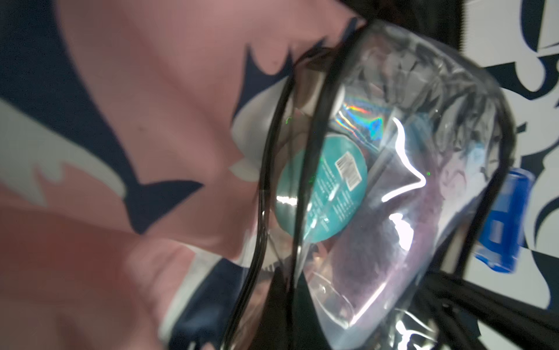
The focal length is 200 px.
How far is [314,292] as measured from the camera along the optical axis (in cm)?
10.0

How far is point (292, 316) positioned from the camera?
65 mm

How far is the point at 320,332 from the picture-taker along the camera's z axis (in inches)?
2.31

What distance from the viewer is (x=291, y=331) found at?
60mm

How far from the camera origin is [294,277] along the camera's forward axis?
0.273 feet

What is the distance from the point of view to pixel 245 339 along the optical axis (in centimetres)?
9.7

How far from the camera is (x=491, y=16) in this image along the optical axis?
38.6 cm

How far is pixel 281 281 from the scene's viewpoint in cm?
8.1
